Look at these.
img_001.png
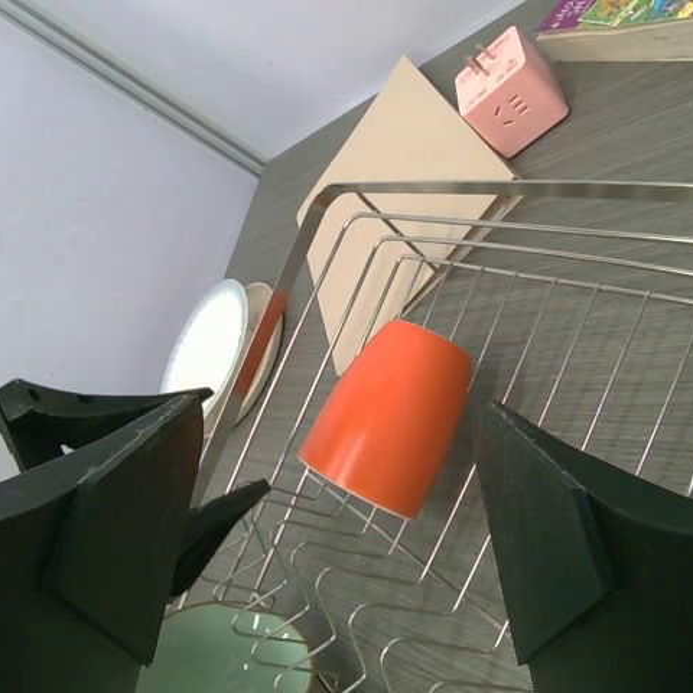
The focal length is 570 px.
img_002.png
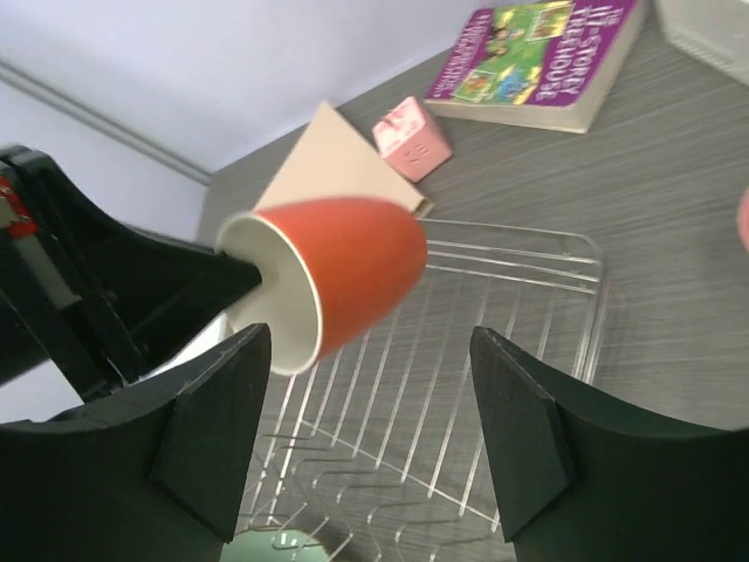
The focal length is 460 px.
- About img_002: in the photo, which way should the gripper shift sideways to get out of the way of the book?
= left
